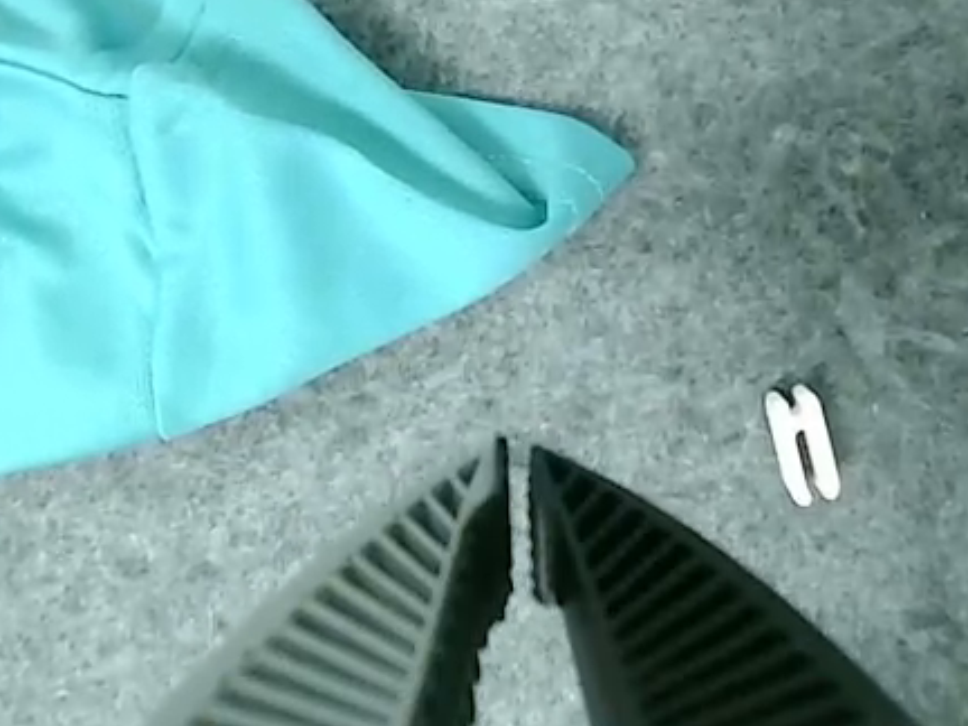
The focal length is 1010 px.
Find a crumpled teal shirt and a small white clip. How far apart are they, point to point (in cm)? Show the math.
Crumpled teal shirt: pixel (146, 243), depth ~ 18.2 cm
Small white clip: pixel (796, 442), depth ~ 18.5 cm
Difference across the image ~ 12.3 cm
Depth difference = 18.5 - 18.2 = 0.3 cm
Total distance = sqrt(difference across the image**2 + depth difference**2) = sqrt(12.3**2 + 0.3**2) = 12.3 cm
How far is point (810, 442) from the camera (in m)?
0.18
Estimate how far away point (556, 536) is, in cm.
11.9
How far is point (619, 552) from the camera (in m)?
0.11
